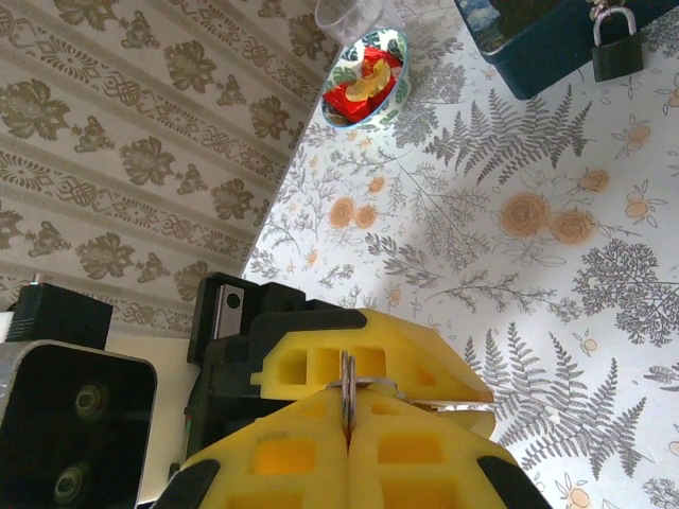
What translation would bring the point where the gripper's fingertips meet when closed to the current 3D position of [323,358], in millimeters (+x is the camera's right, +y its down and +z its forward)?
(-7, -5, 29)

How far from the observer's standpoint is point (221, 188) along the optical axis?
0.64m

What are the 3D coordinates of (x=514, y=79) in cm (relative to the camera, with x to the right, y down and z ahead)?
(14.8, -15.1, 35.4)

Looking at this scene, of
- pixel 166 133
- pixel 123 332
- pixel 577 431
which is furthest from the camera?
pixel 123 332

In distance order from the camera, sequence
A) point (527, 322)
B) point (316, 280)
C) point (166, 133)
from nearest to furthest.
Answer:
point (527, 322), point (316, 280), point (166, 133)

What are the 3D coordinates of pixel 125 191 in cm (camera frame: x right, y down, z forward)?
(-29.1, -8.4, 55.3)

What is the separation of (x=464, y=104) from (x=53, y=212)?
501 millimetres

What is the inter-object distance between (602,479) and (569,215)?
18.6 cm

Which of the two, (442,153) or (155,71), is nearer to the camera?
(442,153)

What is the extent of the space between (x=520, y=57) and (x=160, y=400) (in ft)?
1.15

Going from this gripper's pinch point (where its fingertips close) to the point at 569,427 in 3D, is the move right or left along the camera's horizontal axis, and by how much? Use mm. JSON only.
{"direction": "right", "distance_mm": 156}

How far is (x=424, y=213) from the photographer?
1.374ft

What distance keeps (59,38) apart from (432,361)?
56.4 cm

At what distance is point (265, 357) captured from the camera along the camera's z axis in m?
0.13

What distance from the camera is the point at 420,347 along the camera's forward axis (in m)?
0.11

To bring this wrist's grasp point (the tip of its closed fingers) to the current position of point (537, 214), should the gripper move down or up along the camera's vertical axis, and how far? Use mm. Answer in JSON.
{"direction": "up", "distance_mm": 68}

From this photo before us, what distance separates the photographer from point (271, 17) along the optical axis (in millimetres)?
607

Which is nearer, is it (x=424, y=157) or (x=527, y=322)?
(x=527, y=322)

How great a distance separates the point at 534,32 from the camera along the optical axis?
0.31 meters

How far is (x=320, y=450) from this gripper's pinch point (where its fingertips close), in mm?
27

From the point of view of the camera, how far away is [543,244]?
0.33 metres

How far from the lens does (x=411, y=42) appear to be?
50.6 cm

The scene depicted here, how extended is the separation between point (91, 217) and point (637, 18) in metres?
0.61

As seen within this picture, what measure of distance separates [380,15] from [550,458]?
1.539ft

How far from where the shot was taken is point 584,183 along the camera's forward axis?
0.32 metres

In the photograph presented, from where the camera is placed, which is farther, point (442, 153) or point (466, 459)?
point (442, 153)

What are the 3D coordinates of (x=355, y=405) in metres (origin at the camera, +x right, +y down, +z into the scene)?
(0.003, 0.030, 0.081)
